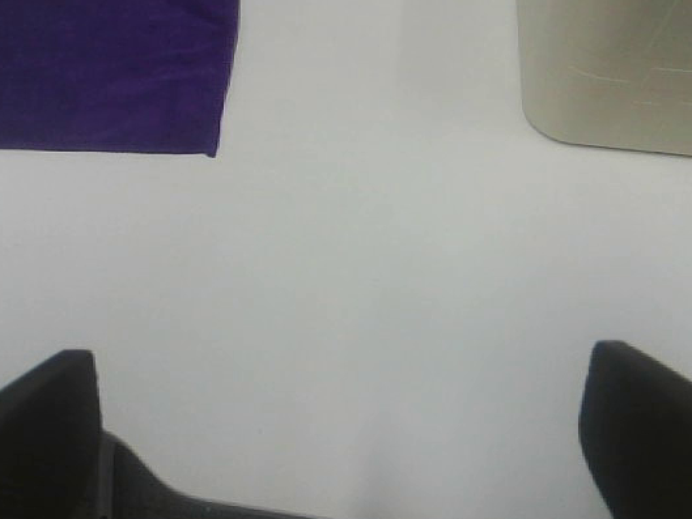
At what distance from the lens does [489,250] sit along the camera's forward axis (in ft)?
1.32

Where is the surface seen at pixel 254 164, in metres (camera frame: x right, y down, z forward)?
(-0.060, -0.063, 0.428)

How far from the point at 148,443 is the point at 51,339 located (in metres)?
0.08

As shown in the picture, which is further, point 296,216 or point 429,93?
point 429,93

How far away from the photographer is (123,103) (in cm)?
44.8

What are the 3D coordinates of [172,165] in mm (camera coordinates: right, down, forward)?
(-114, -62, 425)

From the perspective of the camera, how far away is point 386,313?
0.38 meters

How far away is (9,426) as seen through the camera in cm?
9.1

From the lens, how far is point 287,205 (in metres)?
0.41

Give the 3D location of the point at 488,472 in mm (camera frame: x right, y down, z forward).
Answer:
(72, 108, 341)

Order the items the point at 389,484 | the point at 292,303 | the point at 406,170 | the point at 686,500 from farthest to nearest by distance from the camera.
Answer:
the point at 406,170
the point at 292,303
the point at 389,484
the point at 686,500

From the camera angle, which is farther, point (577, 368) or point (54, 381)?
point (577, 368)

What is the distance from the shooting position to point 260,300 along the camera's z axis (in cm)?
38.1

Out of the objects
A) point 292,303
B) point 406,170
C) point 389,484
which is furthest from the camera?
point 406,170

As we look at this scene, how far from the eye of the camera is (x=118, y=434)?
1.122 ft

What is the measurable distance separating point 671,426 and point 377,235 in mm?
313

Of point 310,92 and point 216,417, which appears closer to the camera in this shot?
point 216,417

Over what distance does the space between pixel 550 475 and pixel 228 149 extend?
0.895 ft

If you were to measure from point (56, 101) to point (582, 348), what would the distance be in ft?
1.23

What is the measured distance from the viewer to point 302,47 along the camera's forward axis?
1.579 ft

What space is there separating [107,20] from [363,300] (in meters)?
0.29

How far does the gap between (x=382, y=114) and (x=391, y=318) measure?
15.4cm

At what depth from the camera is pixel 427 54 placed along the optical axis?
0.48 meters
